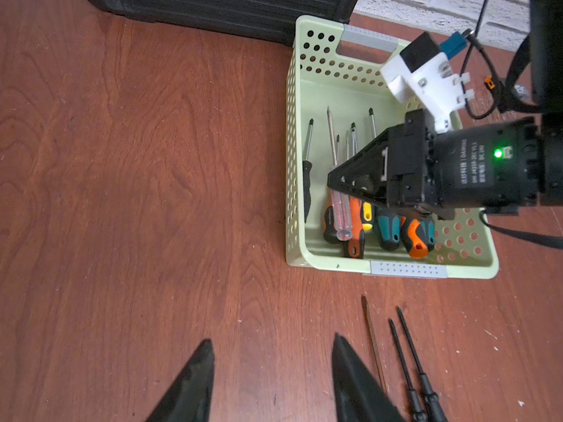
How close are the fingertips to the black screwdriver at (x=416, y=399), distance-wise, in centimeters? Looks like 26.5cm.
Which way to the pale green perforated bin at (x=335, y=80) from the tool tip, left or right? right
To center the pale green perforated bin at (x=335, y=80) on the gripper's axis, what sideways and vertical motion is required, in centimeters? You'd move 9.3cm right and 6.2cm up.
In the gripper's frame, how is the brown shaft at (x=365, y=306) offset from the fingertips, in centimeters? Move 10.2cm right, 14.9cm down and 14.8cm forward.
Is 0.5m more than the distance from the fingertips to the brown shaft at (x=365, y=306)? yep
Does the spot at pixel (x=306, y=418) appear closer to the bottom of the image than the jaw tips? Yep.
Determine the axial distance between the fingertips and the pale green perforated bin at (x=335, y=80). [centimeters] Around 37.7cm forward.
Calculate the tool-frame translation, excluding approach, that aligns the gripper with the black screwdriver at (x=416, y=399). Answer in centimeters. You'd move 14.4cm right and 20.5cm down.
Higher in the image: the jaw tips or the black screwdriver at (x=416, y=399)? In the image, the jaw tips appear higher than the black screwdriver at (x=416, y=399).
